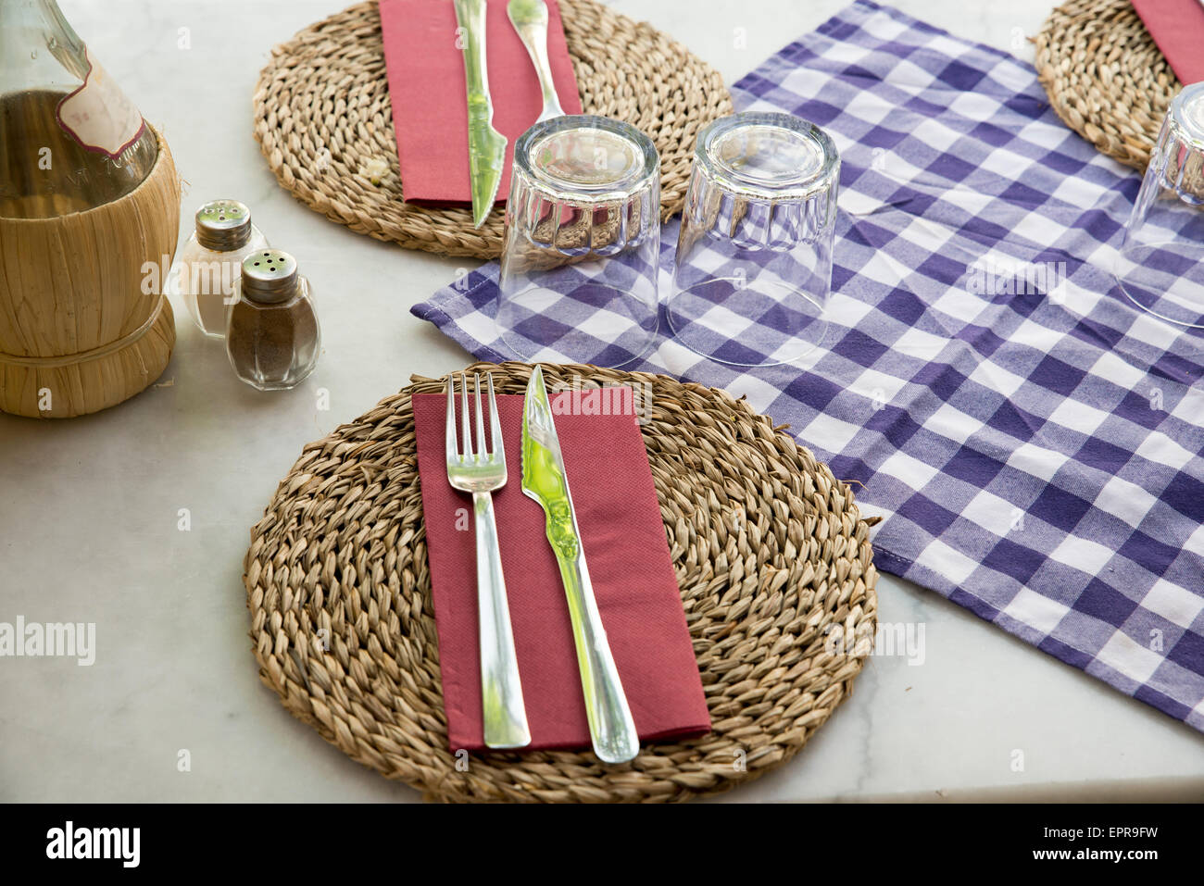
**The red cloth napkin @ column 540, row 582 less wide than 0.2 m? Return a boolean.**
True

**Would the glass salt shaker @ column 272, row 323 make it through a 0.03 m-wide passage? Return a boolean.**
False

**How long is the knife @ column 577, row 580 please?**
0.194 m

